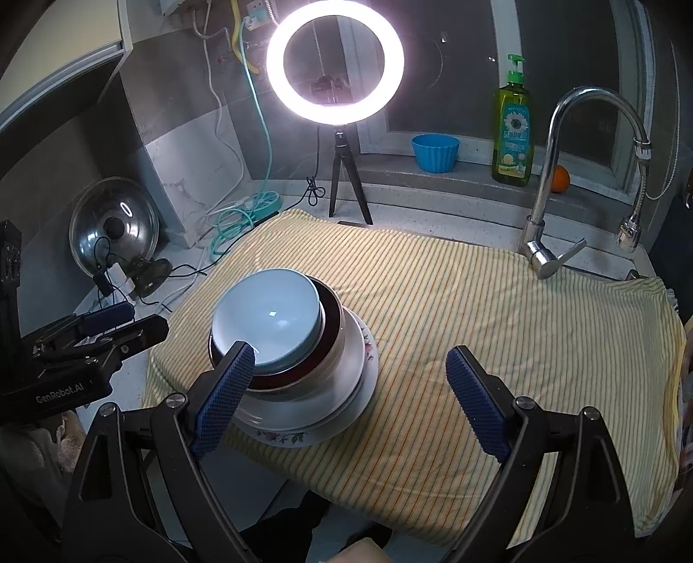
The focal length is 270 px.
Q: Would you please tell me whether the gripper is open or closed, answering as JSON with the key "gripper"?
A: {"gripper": "open"}
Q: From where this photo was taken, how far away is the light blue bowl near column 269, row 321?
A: 23.6 cm
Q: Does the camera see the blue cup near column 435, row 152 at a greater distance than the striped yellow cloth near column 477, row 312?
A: yes
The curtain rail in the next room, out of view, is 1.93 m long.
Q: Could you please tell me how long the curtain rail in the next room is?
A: 1.93 m long.
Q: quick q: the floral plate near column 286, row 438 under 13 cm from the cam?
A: no
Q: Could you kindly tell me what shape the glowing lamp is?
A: The lamp is shaped like a ring.
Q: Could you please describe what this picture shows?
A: A two-fingered gripper is held over a kitchen counter covered with a striped cloth, where bowls and plates are stacked near a lit lamp, a tap and a window sill.
